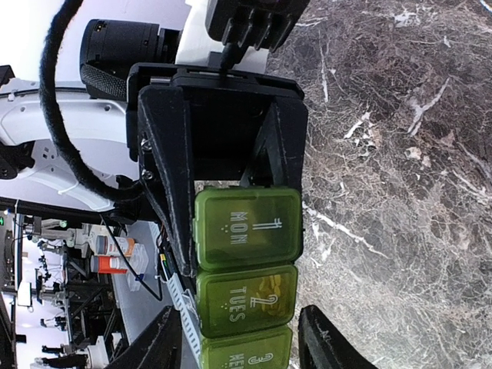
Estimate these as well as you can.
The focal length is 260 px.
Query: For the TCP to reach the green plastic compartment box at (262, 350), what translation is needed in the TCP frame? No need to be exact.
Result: 10mm to the right; 17mm down; 5mm back
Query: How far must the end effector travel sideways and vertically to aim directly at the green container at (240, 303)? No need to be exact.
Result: 0mm to the right; 8mm up
